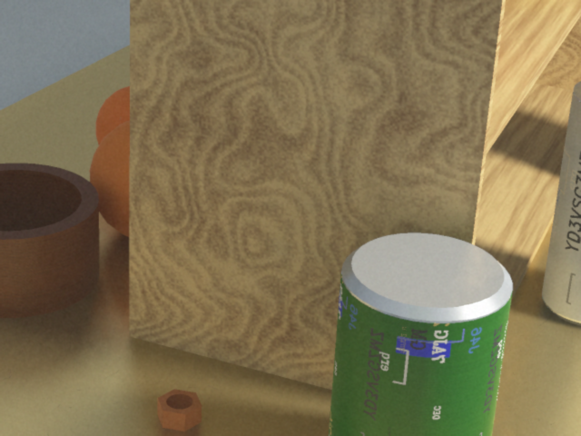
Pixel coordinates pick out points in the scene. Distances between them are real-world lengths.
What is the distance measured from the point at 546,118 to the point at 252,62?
43.1 cm

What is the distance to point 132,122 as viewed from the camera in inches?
27.71

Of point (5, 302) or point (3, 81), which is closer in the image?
point (5, 302)

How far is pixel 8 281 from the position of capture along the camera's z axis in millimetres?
761

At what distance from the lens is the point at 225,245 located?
28.09 inches

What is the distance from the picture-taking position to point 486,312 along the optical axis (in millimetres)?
592

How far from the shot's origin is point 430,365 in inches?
23.42

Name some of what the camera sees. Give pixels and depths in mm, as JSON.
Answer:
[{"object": "nut", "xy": [179, 410], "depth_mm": 685}]

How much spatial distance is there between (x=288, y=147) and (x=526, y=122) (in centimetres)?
40.0

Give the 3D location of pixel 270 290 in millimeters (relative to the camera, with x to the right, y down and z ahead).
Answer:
(-10, 36, 715)

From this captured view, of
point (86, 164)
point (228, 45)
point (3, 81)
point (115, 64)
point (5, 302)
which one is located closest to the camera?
point (228, 45)

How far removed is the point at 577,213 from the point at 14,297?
0.306 m

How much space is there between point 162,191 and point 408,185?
12.9cm

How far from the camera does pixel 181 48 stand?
0.676 meters

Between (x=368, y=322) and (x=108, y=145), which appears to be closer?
(x=368, y=322)

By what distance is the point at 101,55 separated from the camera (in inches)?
123.20

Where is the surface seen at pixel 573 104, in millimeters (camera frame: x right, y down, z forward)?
(150, -60, 756)

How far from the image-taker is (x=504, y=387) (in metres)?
0.736
